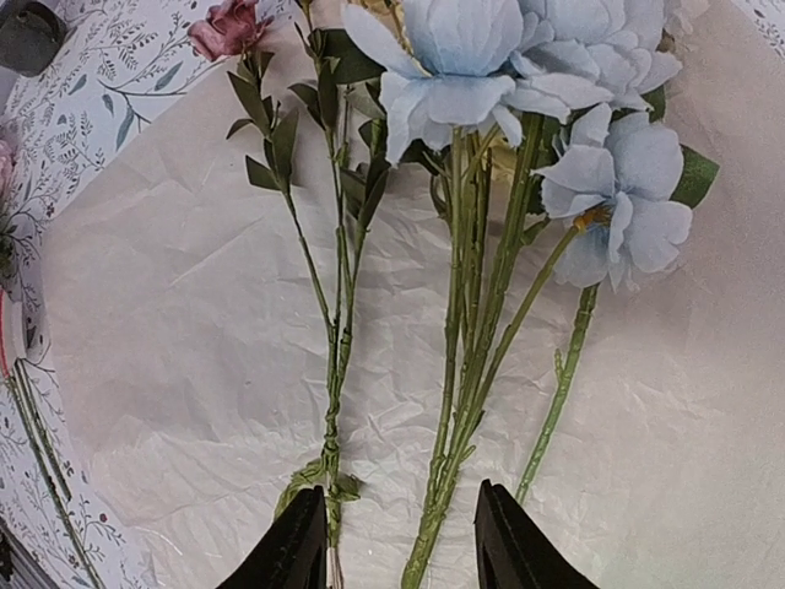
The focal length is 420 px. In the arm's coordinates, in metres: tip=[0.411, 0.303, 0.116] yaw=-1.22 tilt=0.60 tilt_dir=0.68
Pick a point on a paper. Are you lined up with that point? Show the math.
Paper: at (187, 325)
Spot straight below the gripper: (444, 427)
Gap right in the image ≈ -0.149 m
Gap up in the image ≈ 0.051 m
Image right, in the arm's axes = (cos(yaw), sin(yaw)) = (cos(-1.22), sin(-1.22)) = (0.344, -0.939)
Image up, in the arm's axes = (-sin(yaw), cos(yaw)) = (0.939, 0.344)
Move = gap right × image right + gap up × image up = -0.149 × (0.344, -0.939) + 0.051 × (0.939, 0.344) = (-0.003, 0.157) m
Goal = tip + move = (0.411, 0.303) + (-0.003, 0.157) = (0.408, 0.460) m
Length of the move = √((-0.003)² + 0.157²) = 0.157 m
Lined up (within 0.02 m)? 0.157 ≥ 0.02, so no
